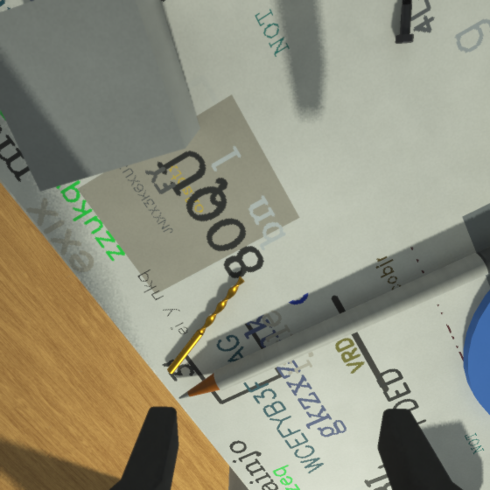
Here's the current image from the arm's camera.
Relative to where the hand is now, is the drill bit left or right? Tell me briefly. From the hand's current position, the drill bit is to the left.
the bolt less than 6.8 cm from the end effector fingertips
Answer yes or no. No.
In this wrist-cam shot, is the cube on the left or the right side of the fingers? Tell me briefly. Relative to the end effector, the cube falls on the left.
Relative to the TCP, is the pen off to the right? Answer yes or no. Yes.
